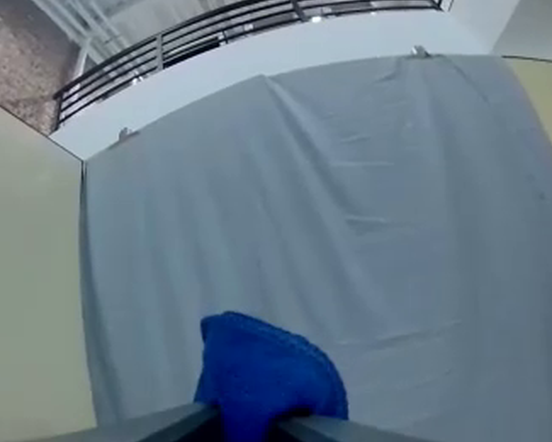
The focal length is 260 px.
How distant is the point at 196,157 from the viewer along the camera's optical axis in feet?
2.818

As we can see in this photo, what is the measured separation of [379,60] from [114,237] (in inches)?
46.25

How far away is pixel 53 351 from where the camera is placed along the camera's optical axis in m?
0.594

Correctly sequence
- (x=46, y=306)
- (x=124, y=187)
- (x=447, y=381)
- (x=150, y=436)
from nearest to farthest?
1. (x=150, y=436)
2. (x=447, y=381)
3. (x=46, y=306)
4. (x=124, y=187)

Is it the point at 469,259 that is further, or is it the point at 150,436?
the point at 469,259

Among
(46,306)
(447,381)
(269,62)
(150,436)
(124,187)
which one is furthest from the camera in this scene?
(269,62)

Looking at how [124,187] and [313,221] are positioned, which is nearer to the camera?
[313,221]

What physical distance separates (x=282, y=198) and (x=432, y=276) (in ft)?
1.545

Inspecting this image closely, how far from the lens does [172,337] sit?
0.695 meters

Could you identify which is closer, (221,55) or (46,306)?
(46,306)

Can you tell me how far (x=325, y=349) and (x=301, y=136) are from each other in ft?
2.077

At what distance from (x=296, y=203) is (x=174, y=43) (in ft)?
8.693

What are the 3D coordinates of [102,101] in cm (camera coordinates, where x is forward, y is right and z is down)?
(219.0, -166.9, -128.4)

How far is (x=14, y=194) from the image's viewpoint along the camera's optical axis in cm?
62.0

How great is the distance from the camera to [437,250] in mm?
661

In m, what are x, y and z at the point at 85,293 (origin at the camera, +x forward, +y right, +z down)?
(0.799, -0.737, 0.254)

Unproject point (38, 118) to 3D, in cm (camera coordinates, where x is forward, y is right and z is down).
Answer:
(211.5, -253.2, -129.1)

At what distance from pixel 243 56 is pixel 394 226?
5.782 feet

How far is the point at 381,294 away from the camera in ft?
2.107

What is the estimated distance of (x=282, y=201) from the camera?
29.88 inches

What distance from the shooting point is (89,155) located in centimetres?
99.3

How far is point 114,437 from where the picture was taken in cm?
4.7

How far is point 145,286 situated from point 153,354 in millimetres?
231
